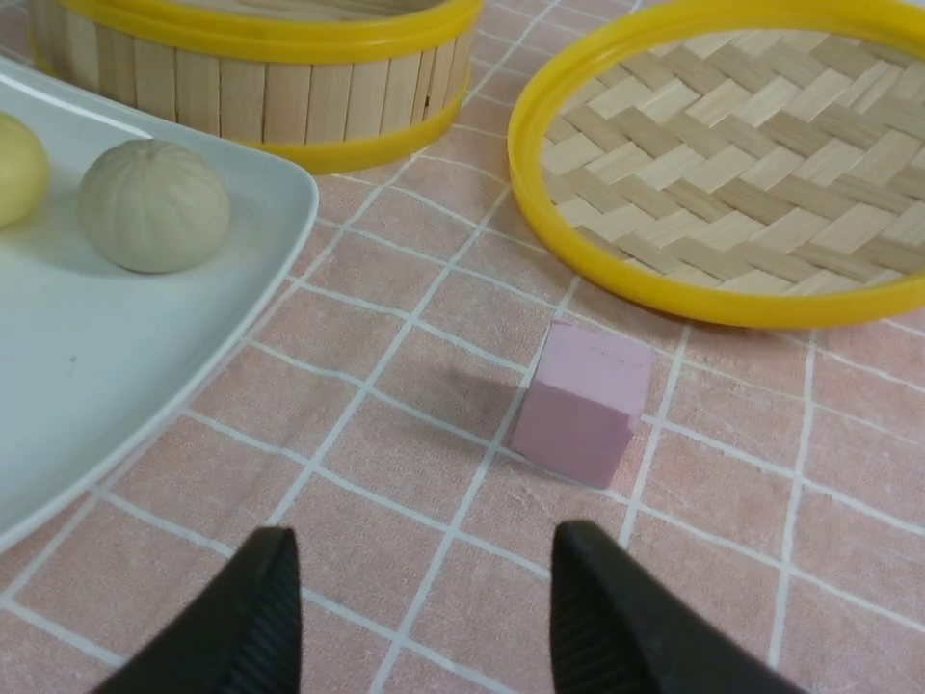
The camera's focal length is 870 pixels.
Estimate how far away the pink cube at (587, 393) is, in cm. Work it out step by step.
True size ≈ 4.8 cm
Endpoints: (559, 473), (609, 334)
Apparent size = sqrt((609 - 559)^2 + (473 - 334)^2) = 148 px
Depth = focal length * true size / apparent size = 870 * 4.8 / 148 = 28.2 cm
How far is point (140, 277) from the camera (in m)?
0.321
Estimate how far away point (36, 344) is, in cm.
29.1
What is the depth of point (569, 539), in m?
0.108
